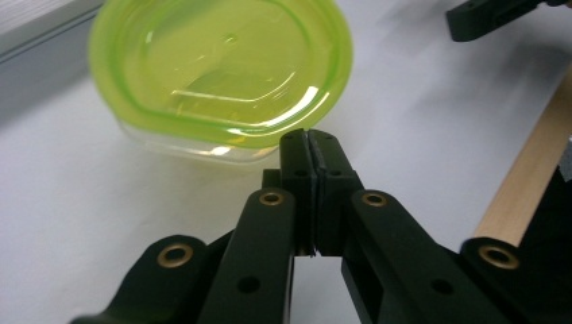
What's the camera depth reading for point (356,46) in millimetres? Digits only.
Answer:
217
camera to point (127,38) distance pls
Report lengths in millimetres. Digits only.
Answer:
180
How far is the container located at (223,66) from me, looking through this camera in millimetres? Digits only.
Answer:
184
